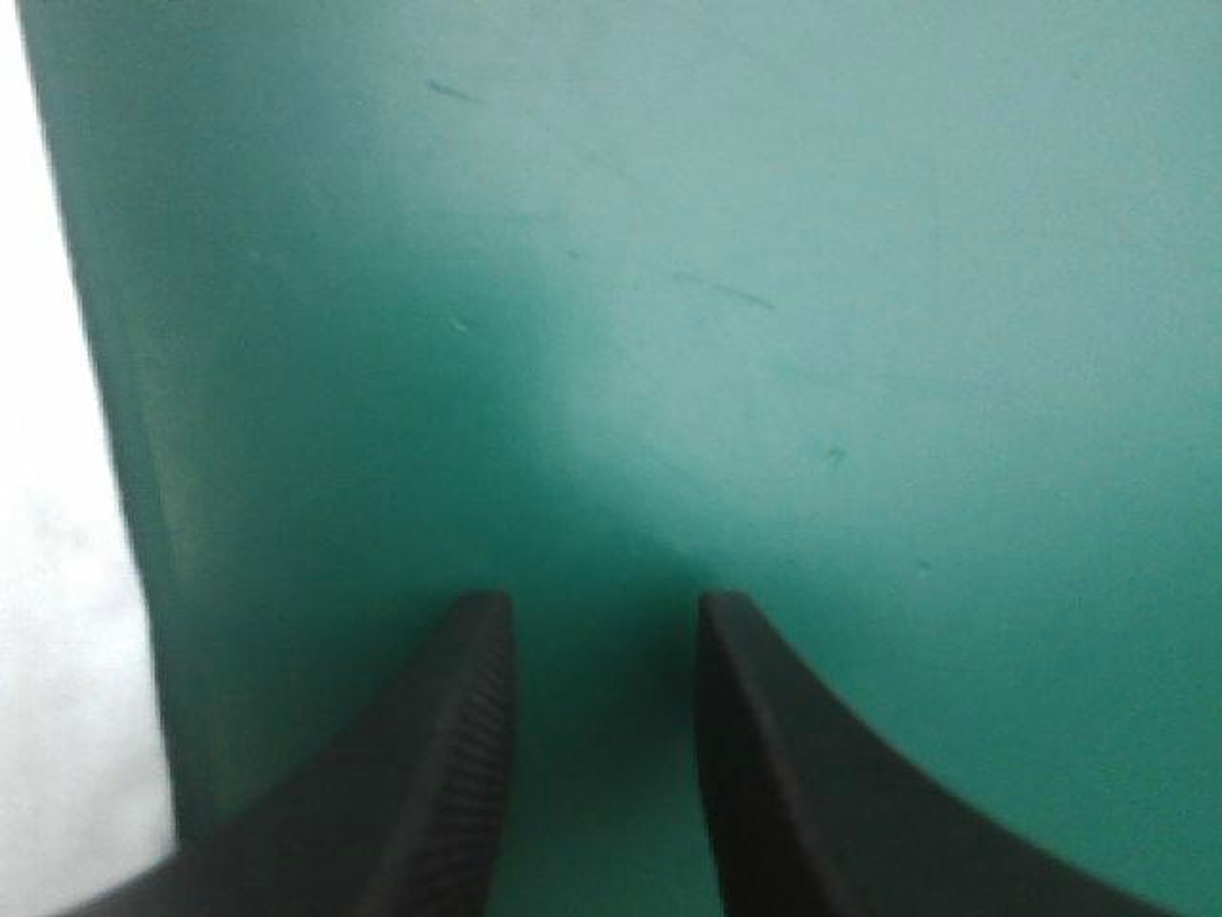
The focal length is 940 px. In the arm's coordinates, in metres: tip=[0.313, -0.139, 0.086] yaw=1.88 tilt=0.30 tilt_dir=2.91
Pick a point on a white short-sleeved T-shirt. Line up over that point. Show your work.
White short-sleeved T-shirt: at (58, 575)
Going straight down, the gripper lands at: (607, 643)
Offset right in the image ~ -0.066 m
Offset up in the image ~ 0.014 m
Image right, in the arm's axes = (cos(yaw), sin(yaw)) = (cos(1.88), sin(1.88)) = (-0.304, 0.953)
Image up, in the arm's axes = (-sin(yaw), cos(yaw)) = (-0.953, -0.304)
Move = offset right * image right + offset up * image up = -0.066 * (-0.304, 0.953) + 0.014 * (-0.953, -0.304) = (0.007, -0.067) m
New position = tip + move = (0.313, -0.139) + (0.007, -0.067) = (0.320, -0.206) m
Length of the move = sqrt(0.007**2 + (-0.067)**2) = 0.067 m
Lined up to begin with (within 0.02 m)? 0.067 >= 0.02, so no
